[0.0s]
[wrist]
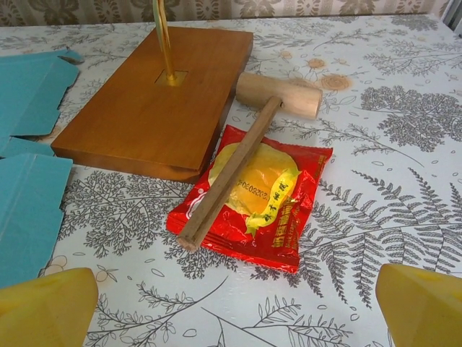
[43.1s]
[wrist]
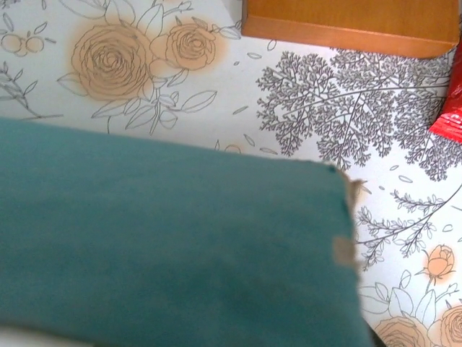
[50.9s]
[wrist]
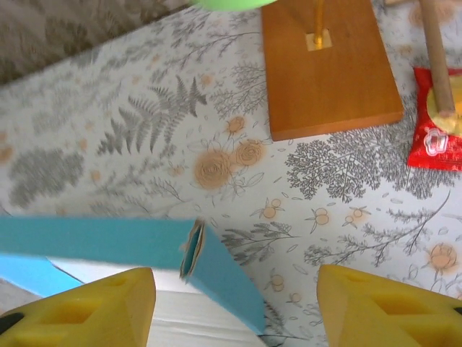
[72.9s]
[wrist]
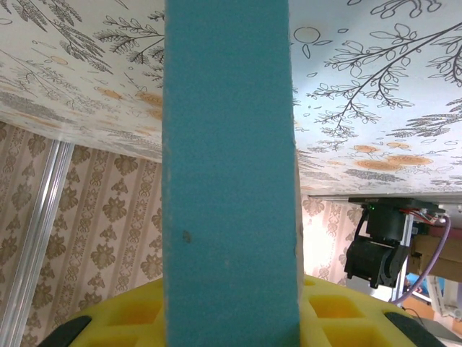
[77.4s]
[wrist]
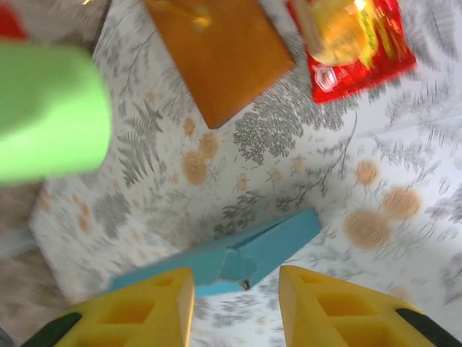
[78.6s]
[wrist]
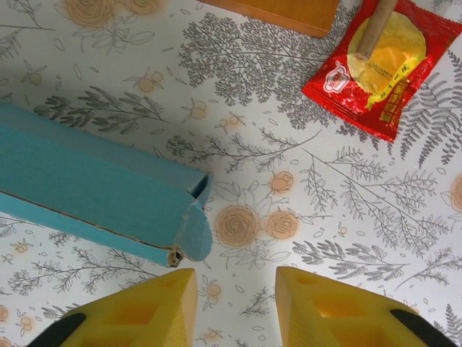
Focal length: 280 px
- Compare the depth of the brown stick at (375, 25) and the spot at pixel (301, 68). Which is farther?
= spot at pixel (301, 68)
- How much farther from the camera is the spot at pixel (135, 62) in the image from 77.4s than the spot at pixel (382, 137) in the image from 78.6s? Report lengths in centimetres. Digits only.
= 17.6
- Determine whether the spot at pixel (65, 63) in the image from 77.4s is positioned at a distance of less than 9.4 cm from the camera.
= no
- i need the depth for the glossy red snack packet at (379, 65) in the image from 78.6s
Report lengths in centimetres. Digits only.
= 21.6
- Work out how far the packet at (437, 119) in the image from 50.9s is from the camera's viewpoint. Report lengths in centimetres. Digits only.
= 23.6
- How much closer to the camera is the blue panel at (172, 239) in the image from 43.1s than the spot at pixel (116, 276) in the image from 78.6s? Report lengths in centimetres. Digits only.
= 14.6
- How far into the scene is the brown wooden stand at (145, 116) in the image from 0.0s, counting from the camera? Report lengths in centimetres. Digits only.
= 23.2
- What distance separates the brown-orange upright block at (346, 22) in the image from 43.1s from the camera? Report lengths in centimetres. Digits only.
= 14.6
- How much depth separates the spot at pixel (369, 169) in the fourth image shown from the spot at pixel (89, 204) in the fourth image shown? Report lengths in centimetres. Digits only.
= 51.3
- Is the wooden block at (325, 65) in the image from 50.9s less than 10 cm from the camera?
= no
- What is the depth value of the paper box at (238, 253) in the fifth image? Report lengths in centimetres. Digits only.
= 19.0
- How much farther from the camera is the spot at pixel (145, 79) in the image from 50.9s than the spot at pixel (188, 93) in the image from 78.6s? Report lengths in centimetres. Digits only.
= 15.0
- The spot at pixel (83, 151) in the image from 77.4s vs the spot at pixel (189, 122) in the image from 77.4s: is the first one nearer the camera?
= yes
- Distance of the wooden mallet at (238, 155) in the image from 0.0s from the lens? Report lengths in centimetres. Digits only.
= 18.3
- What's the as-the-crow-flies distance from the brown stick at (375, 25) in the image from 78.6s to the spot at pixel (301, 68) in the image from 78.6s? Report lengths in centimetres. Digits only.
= 5.9
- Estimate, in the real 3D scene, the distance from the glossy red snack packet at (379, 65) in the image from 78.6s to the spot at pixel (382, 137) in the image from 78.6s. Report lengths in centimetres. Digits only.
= 5.7
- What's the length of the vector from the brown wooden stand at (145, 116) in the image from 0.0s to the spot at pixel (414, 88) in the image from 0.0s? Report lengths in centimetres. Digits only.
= 25.9
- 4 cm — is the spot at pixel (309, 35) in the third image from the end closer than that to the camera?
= no
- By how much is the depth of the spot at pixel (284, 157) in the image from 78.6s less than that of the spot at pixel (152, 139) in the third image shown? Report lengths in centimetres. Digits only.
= 9.6
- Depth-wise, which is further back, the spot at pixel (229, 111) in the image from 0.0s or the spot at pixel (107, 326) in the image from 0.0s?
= spot at pixel (229, 111) in the image from 0.0s
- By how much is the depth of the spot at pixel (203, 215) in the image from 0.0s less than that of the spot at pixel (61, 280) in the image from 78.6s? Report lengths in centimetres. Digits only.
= 10.8
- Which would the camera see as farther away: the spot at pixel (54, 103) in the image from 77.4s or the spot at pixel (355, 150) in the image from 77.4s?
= spot at pixel (355, 150) in the image from 77.4s
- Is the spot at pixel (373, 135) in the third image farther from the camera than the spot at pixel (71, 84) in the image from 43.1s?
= yes
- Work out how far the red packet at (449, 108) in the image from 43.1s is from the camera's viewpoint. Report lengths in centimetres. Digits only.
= 16.1
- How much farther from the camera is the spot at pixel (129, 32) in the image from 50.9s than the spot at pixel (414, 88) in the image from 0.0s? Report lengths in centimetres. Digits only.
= 17.2
